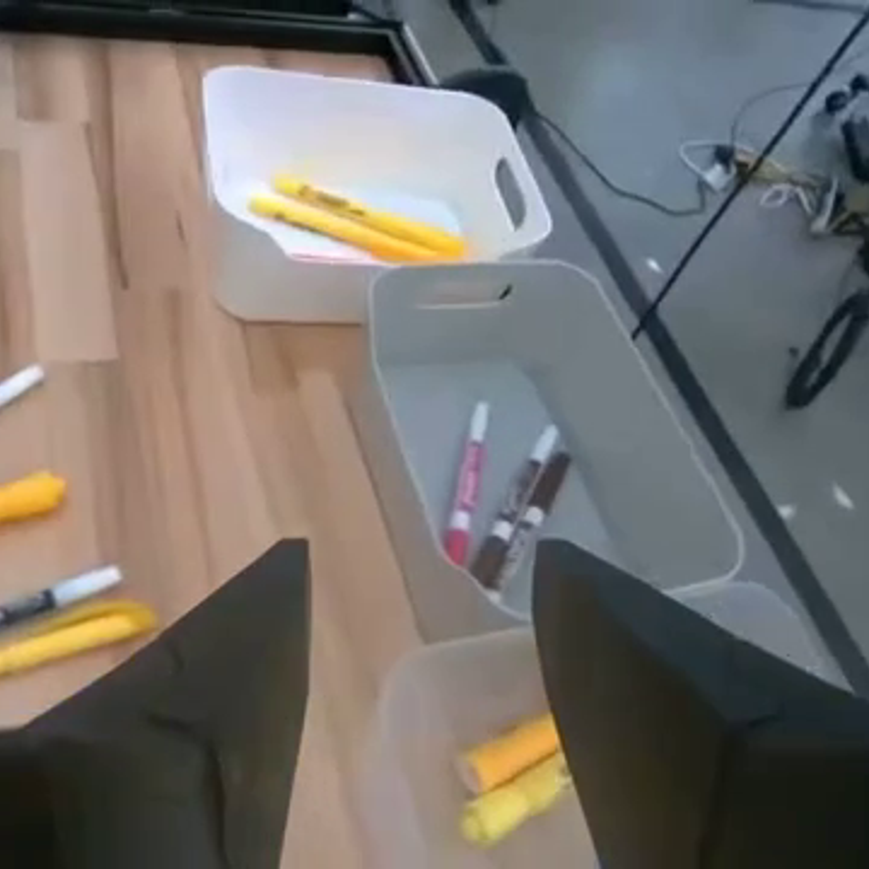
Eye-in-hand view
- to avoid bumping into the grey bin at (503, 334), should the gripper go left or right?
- left
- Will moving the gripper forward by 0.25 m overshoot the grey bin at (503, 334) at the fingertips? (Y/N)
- N
